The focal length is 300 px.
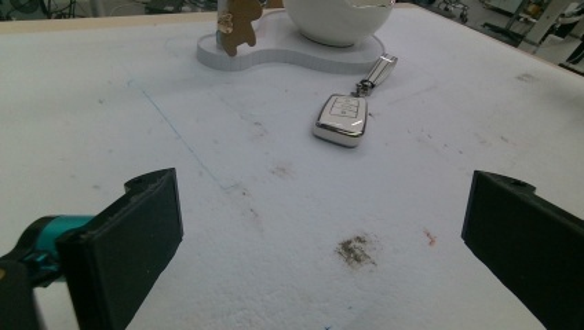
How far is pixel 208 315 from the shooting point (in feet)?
0.43

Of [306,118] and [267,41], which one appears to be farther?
[267,41]

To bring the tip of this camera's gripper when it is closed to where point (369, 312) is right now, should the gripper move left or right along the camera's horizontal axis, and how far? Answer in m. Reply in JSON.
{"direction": "right", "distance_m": 0.028}

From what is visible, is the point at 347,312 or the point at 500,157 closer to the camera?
the point at 347,312

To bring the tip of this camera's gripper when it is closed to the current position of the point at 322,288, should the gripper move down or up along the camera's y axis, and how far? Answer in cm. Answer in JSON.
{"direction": "down", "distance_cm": 5.7}

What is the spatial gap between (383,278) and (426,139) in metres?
0.16

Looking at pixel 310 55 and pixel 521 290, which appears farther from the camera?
pixel 310 55

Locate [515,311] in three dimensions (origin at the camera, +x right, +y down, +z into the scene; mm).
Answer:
(123, 81, 162)

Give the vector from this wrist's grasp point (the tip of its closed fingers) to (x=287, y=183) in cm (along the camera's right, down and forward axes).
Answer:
(-1.3, 0.7, 8.8)

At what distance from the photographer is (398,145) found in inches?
10.18

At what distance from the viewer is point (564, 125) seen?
359mm

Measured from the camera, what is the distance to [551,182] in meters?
0.26

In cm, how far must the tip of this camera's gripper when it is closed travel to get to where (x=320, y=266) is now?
6.8

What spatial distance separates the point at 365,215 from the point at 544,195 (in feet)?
0.56

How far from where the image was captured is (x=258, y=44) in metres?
0.32

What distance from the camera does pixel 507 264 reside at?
0.08m

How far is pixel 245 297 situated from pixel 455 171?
0.651ft

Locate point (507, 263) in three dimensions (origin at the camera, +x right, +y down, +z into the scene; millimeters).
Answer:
(58, 26, 78)

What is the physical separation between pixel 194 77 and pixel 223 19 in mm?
58

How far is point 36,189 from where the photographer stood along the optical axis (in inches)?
6.34

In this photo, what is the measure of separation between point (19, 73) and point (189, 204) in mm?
189

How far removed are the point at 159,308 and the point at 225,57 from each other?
0.760 feet

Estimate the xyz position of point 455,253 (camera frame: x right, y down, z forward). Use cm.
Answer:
(10.2, 5.6, 18.3)

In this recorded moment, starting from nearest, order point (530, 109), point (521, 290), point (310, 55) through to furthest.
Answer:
point (521, 290)
point (310, 55)
point (530, 109)

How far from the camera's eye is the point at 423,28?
0.58 meters

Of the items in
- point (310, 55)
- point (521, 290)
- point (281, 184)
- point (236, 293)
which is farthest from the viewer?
point (310, 55)

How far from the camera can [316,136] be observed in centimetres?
24.4
